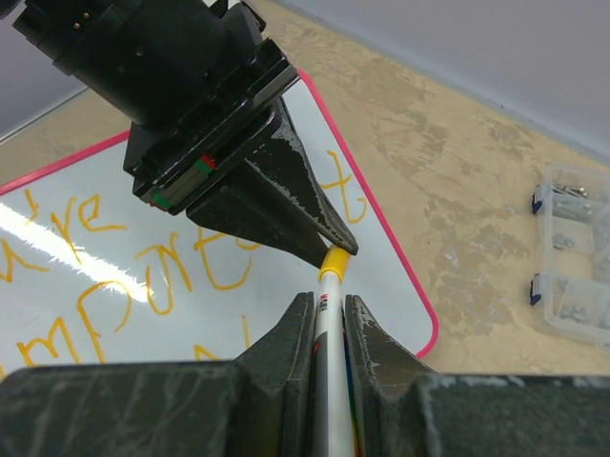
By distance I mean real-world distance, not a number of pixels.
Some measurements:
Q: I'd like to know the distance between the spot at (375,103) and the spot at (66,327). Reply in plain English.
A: 0.455 m
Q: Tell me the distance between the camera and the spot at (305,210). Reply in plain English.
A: Estimated at 0.185 m.
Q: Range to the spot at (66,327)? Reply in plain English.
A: Close to 0.293 m.
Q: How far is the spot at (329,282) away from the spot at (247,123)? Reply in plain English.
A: Just about 0.067 m.
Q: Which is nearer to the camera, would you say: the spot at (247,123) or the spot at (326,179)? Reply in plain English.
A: The spot at (247,123) sits closer.
